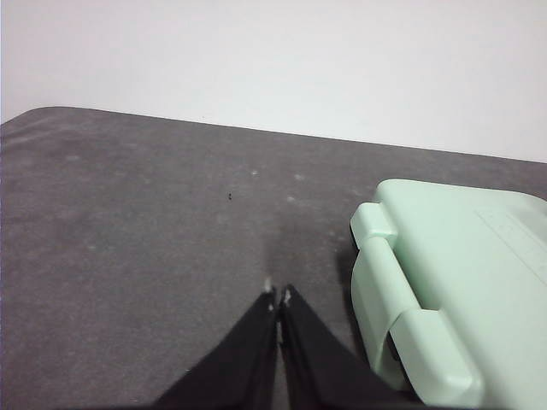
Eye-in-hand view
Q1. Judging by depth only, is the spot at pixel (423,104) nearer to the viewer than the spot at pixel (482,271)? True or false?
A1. false

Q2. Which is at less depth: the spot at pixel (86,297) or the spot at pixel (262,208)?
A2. the spot at pixel (86,297)

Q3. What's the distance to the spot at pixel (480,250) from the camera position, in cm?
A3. approximately 26.4 cm

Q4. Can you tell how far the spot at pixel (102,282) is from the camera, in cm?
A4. approximately 31.5 cm

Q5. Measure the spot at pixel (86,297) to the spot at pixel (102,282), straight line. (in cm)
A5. approximately 1.9 cm

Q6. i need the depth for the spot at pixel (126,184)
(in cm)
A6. approximately 46.3 cm

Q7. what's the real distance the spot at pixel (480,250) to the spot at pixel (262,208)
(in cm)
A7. approximately 24.9 cm

